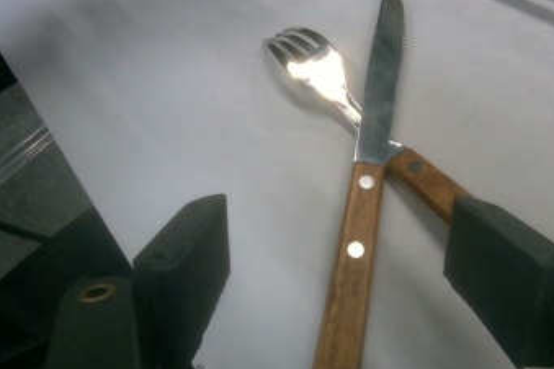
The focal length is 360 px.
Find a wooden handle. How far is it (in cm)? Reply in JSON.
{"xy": [342, 327], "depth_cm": 12.0}
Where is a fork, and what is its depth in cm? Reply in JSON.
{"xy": [306, 54], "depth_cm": 16.7}
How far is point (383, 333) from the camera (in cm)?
12.6
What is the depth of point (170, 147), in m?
0.179
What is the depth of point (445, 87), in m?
0.163
